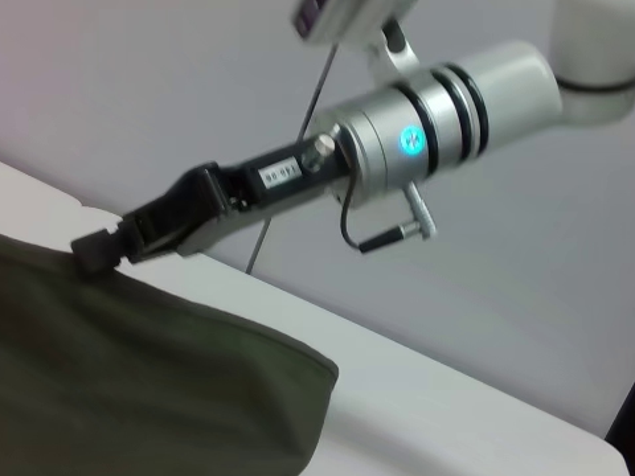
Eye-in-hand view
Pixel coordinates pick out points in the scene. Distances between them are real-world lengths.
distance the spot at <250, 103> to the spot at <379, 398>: 33.9 cm.
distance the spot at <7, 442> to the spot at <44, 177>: 53.7 cm.
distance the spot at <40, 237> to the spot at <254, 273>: 22.7 cm.
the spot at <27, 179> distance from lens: 86.0 cm.
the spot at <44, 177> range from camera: 88.8 cm.
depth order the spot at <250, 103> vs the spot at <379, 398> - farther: The spot at <250, 103>.
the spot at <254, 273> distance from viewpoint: 84.7 cm.
